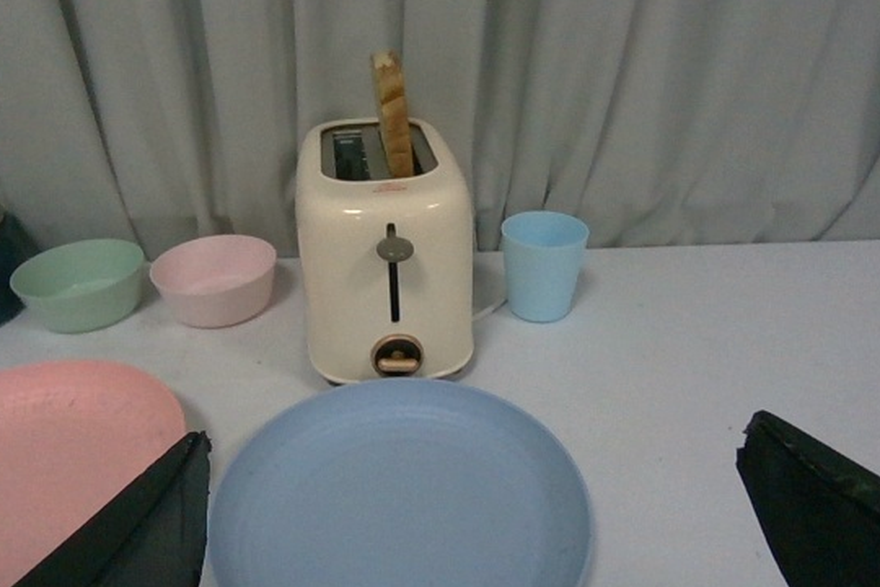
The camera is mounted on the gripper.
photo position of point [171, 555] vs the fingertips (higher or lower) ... lower
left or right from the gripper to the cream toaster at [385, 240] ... left
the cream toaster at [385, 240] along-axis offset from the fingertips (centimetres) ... 31.0
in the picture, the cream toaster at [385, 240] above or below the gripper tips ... above
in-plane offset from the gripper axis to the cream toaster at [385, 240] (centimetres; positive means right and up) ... (-1.5, -11.6)
